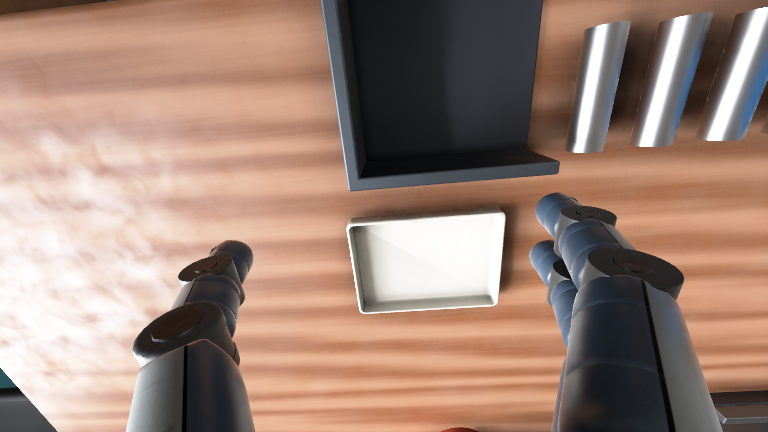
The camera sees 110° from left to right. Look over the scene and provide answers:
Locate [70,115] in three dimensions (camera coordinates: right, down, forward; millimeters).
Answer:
(-276, -89, 240)

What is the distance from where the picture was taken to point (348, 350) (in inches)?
13.63

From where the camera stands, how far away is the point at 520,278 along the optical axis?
301mm

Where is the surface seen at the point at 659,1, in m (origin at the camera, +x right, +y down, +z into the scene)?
(0.206, -0.160, 0.203)

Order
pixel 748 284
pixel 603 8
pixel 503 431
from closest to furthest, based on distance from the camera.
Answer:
pixel 603 8
pixel 748 284
pixel 503 431

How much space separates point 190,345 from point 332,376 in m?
0.351

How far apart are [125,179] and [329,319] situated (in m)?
0.251

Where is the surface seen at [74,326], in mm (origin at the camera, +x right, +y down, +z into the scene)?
(-382, 136, 337)

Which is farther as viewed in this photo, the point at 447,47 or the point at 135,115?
the point at 135,115

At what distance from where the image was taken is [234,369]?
0.067 metres

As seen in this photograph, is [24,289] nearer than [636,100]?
No

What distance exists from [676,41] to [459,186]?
17.3 cm

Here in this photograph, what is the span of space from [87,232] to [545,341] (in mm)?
530

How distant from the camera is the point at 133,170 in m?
0.259

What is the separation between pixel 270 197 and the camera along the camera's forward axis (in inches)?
10.54

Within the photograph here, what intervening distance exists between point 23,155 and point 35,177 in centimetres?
2.1

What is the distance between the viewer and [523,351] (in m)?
0.343

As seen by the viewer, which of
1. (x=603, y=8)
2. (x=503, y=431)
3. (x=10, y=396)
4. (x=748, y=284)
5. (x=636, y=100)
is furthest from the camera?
(x=10, y=396)

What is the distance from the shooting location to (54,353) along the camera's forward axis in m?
0.355

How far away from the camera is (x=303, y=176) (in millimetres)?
259

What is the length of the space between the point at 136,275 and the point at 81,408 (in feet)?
0.939

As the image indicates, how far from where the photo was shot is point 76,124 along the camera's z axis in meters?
0.243

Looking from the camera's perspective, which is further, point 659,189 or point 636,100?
point 659,189
